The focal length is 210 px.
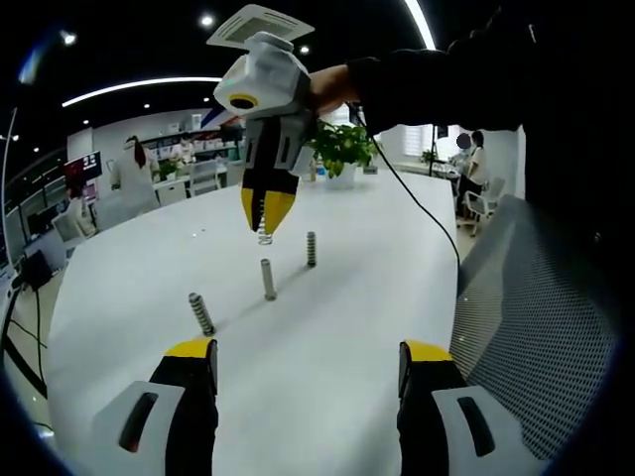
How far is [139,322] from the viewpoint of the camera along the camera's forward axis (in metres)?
0.211

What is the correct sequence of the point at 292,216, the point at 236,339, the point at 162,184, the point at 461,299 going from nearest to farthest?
the point at 236,339 < the point at 461,299 < the point at 292,216 < the point at 162,184

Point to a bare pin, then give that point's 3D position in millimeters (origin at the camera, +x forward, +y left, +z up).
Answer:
[268,280], at (264, 57, -43)

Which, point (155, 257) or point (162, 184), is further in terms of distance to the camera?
point (162, 184)

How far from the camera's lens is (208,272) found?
0.339 metres

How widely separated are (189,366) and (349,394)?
150 mm

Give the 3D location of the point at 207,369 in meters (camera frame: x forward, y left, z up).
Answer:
(0.063, 0.040, -0.047)

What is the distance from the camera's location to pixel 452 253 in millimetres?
377

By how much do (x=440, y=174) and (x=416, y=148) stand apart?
1904mm

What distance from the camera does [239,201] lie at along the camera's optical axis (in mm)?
810

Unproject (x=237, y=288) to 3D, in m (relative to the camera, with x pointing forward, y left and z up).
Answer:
(0.299, 0.113, -0.062)

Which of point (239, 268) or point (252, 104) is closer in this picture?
point (252, 104)

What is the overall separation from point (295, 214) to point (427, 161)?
349.6 centimetres

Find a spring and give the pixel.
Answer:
(264, 236)

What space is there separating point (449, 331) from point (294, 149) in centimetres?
27.1

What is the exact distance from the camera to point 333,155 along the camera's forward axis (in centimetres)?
84.7

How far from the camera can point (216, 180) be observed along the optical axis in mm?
2829

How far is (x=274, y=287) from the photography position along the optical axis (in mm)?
302

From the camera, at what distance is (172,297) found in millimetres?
272
